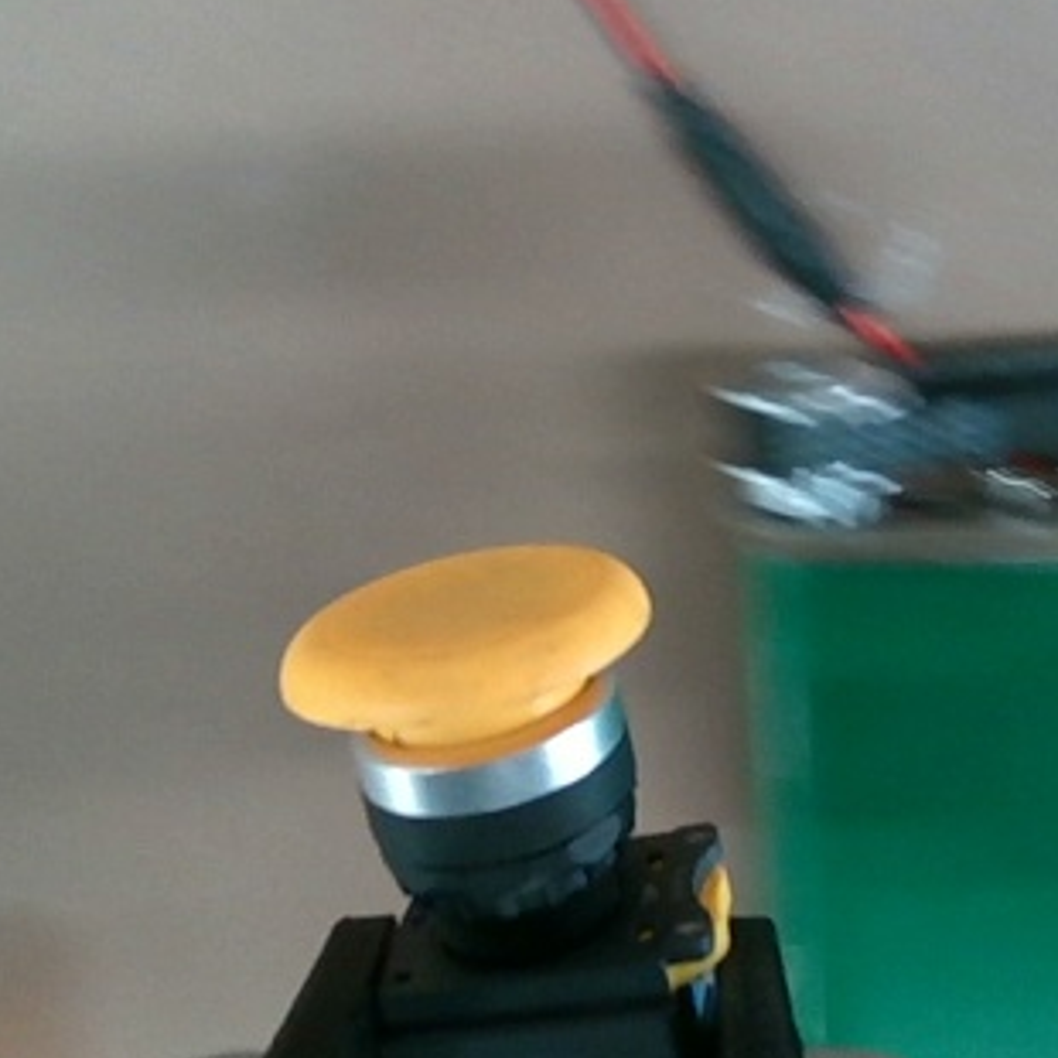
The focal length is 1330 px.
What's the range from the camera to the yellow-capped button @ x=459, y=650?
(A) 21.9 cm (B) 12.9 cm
B
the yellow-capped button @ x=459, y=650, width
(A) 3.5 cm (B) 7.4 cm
A
